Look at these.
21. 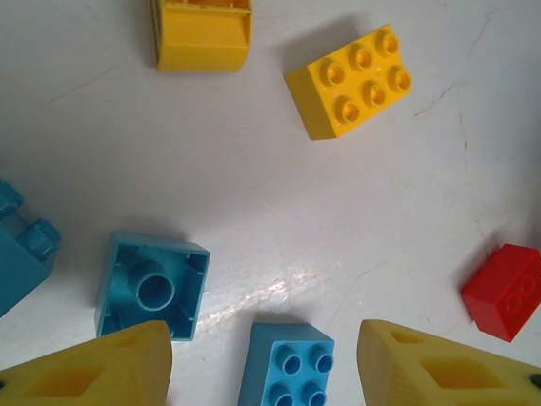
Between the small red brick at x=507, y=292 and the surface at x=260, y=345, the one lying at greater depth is the small red brick at x=507, y=292.
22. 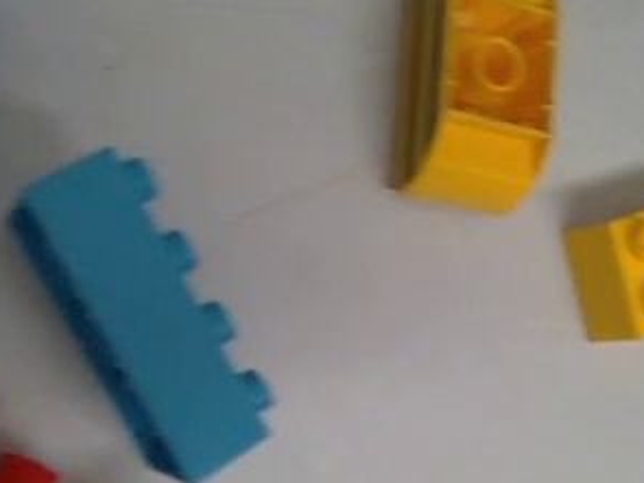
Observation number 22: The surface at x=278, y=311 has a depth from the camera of 203mm.
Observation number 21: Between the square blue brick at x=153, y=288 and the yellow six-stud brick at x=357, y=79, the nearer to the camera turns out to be the square blue brick.
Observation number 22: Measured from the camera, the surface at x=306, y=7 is 218mm away.
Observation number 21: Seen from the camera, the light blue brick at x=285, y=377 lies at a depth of 153mm.
